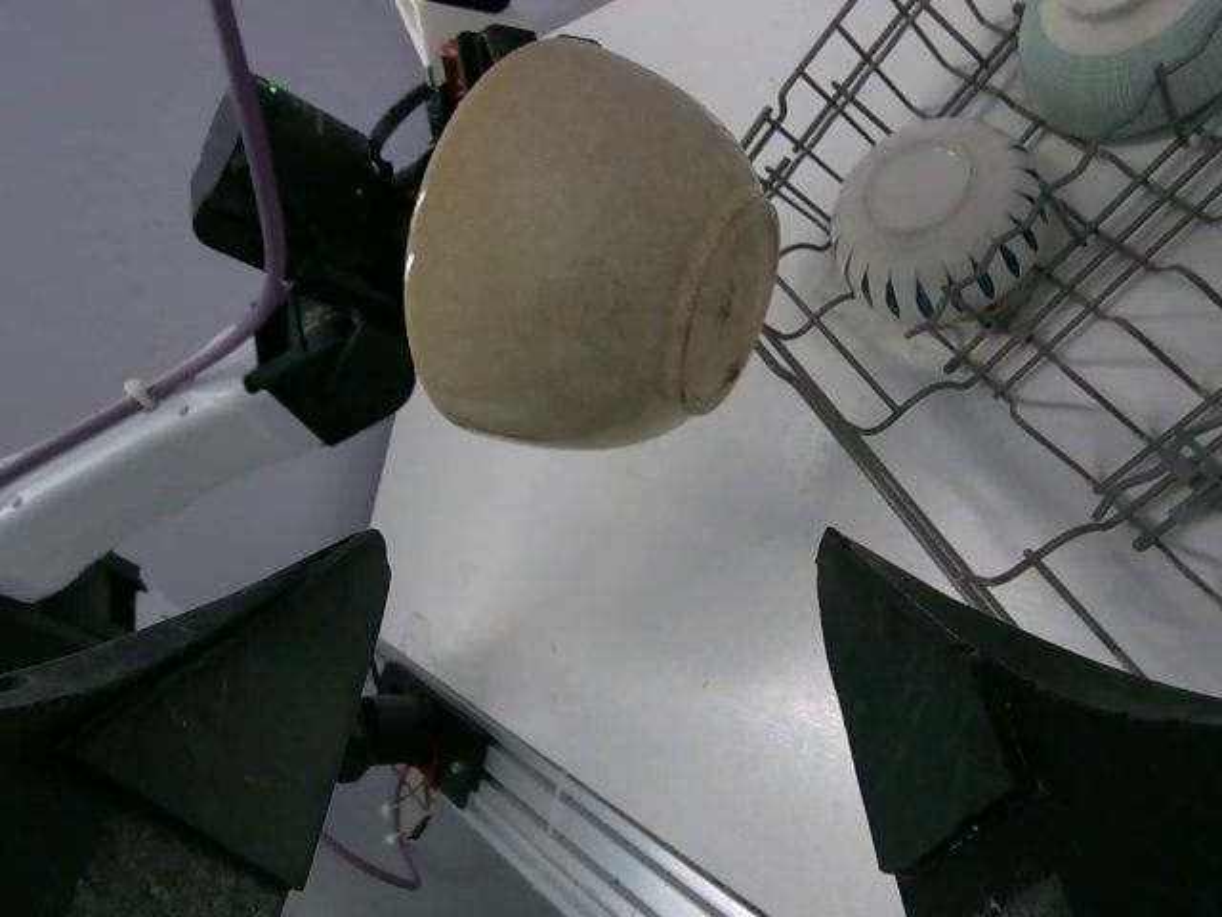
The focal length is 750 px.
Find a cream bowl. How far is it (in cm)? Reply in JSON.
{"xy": [575, 251], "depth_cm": 16.9}
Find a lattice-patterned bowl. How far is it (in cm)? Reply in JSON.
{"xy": [936, 213], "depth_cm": 37.0}
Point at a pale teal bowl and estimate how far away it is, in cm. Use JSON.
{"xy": [1127, 58], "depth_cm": 33.7}
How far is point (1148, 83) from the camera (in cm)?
34.0
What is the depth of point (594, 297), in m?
0.172
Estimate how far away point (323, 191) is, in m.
0.300
